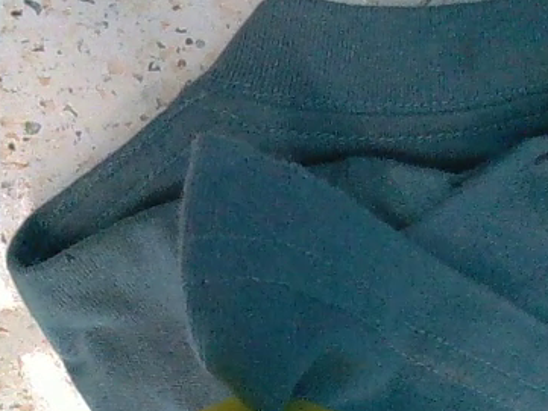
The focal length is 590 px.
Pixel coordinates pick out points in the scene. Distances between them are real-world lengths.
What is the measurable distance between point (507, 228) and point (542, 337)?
29 mm

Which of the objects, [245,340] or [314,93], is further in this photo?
[314,93]

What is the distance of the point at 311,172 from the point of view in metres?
0.137

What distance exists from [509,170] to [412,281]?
0.034 meters

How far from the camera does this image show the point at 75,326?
136 millimetres

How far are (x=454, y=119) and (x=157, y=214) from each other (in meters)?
0.072

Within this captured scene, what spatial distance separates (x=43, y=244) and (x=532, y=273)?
0.116 m

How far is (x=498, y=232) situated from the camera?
5.48 inches

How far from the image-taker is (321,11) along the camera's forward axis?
0.136 meters

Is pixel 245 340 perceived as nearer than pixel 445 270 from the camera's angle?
Yes

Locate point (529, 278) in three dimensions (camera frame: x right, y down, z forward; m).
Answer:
(0.061, 0.017, 0.142)

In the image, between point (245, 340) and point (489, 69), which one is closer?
point (245, 340)

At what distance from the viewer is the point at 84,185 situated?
5.35 inches

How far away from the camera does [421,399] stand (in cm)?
14.1

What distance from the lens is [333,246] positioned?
0.408 ft

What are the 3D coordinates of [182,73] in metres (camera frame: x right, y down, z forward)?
(-0.022, -0.031, 0.140)

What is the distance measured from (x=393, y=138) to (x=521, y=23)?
41 millimetres

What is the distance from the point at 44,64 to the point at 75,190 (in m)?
0.030

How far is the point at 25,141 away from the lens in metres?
0.138

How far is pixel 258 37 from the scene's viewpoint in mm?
134

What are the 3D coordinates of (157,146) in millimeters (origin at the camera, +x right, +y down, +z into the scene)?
(-27, -14, 135)
